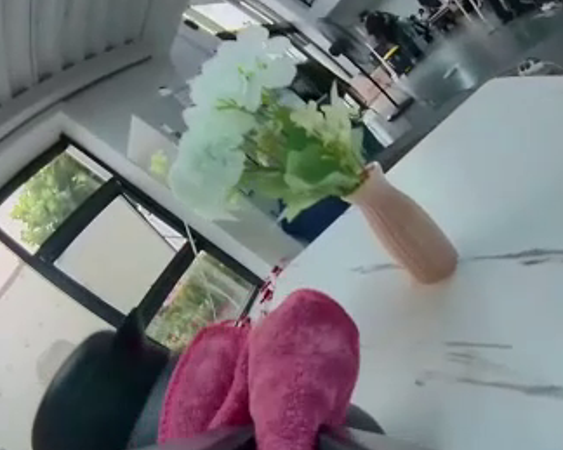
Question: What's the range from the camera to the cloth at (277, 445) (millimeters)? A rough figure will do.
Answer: 70mm.

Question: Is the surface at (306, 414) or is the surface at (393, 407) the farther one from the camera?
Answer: The surface at (393, 407).

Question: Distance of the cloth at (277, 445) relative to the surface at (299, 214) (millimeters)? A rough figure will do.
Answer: 1575mm.

